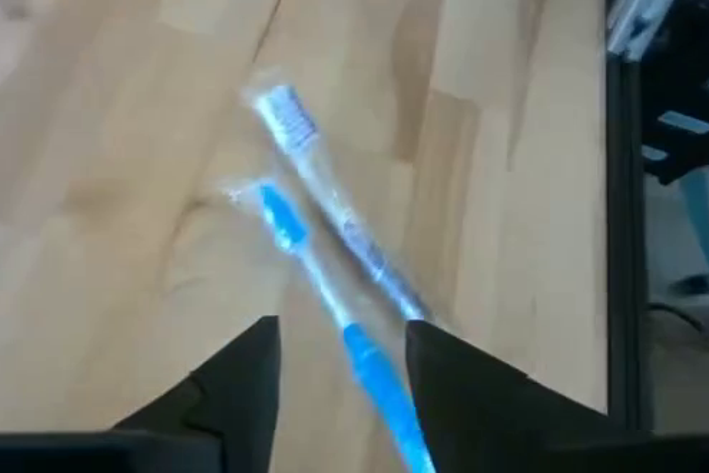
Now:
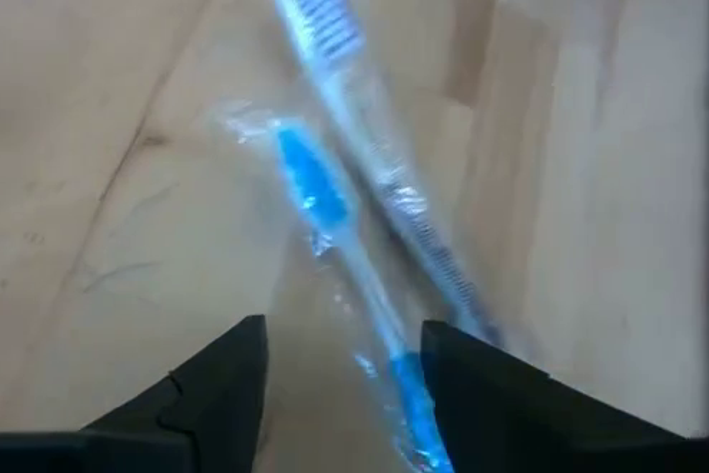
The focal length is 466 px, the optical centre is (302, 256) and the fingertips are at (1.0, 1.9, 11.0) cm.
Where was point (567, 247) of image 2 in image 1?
[487, 257]
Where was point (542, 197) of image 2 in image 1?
[467, 222]
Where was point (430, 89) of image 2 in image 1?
[380, 153]
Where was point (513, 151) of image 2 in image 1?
[444, 191]
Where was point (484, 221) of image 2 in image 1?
[423, 245]
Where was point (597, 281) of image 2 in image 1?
[511, 279]
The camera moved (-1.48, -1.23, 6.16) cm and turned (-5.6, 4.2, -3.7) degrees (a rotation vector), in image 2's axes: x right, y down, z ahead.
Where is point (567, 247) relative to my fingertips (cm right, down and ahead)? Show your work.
In image 1: (487, 257)
Lens distortion: small
Without the rotation = (487, 257) rotated by (5.6, -4.2, 3.7) degrees = (450, 223)
Parallax in x = 450 - 567 = -117 px
Pixels from centre = 450 - 302 = 148 px
Depth = (focal length * move right - pixels from centre * move ahead) / parallax = (466 * (-1.48) - 148 * 6.16) / (-117) = (-689.68 - 911.68) / (-117) = -1601.36 / (-117) = 13.7 cm
Right of the camera = (x - centre x) * depth / focal length = (567 - 302) * 13.7 / 466 = 7.8 cm
Down from the camera = (y - centre y) * depth / focal length = (247 - 256) * 13.7 / 466 = -0.3 cm
From the fingertips = (right, down, depth) - fingertips = (7.8, -0.3, 13.7) - (1.0, 1.9, 11.0) = (6.8, -2.2, 2.7) cm
Is that point where the fingertips would close? no
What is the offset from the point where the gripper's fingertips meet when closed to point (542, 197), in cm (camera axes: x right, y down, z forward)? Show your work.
In image 1: (467, 222)
Lens distortion: small
Without the rotation = (467, 222) rotated by (5.6, -4.2, 3.7) degrees = (434, 187)
Parallax in x = 434 - 542 = -108 px
Pixels from centre = 434 - 302 = 132 px
Depth = (focal length * move right - pixels from centre * move ahead) / parallax = (466 * (-1.48) - 132 * 6.16) / (-108) = (-689.68 - 813.12) / (-108) = -1502.8 / (-108) = 13.9 cm
Right of the camera = (x - centre x) * depth / focal length = (542 - 302) * 13.9 / 466 = 7.2 cm
Down from the camera = (y - centre y) * depth / focal length = (197 - 256) * 13.9 / 466 = -1.8 cm
From the fingertips = (right, down, depth) - fingertips = (7.2, -1.8, 13.9) - (1.0, 1.9, 11.0) = (6.2, -3.7, 2.9) cm
Is that point where the fingertips would close? no
